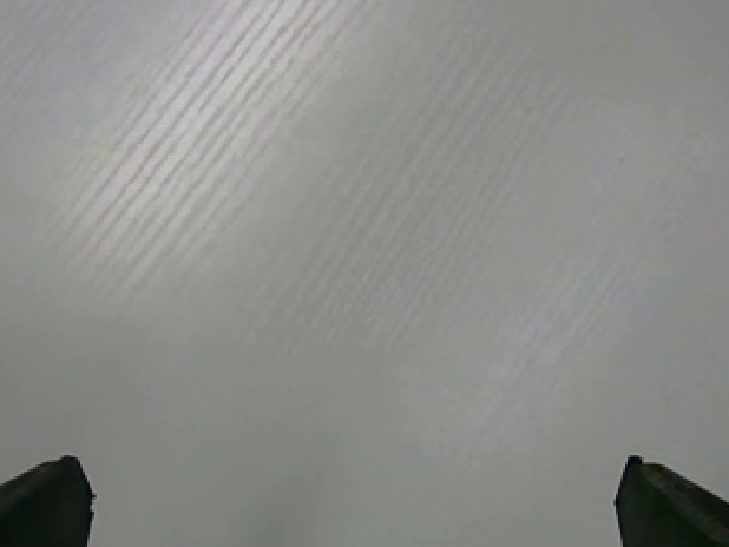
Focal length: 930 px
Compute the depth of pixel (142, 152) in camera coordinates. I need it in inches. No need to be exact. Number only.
12

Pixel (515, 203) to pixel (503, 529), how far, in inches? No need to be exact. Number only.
5

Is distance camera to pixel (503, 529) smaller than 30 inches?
Yes.

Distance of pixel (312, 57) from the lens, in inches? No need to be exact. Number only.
13

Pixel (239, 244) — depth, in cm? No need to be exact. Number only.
32

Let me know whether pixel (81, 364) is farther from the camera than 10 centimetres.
Yes.

